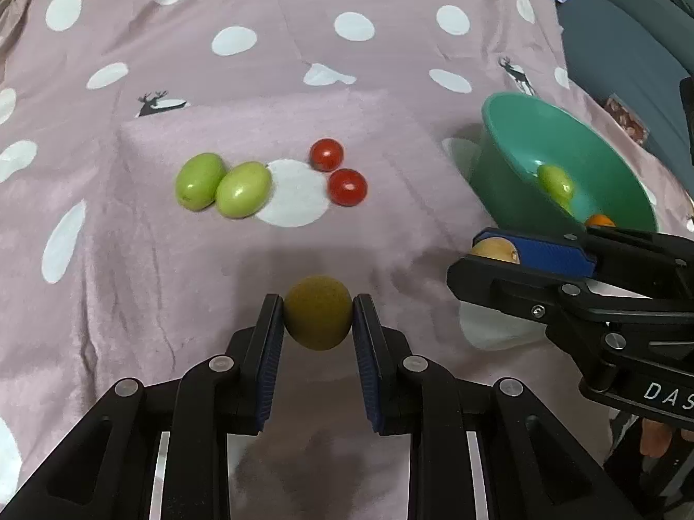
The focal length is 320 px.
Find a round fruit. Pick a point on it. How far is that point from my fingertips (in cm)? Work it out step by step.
Where the fingertips would meet: at (318, 303), depth ≈ 13.1 cm
Round fruit: at (318, 318), depth ≈ 10.8 cm
Forward = object depth − fingertip depth = 10.8 − 13.1 = -2.3 cm
Right of the fingertips ≈ 0.0 cm
Down from the fingertips ≈ 0.0 cm
Total distance = √(forward² + right² + down²) = √((-2.3)² + 0.0² + 0.0²) = 2.3 cm
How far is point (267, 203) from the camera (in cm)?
24.7
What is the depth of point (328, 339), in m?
0.109
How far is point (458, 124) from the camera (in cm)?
34.6
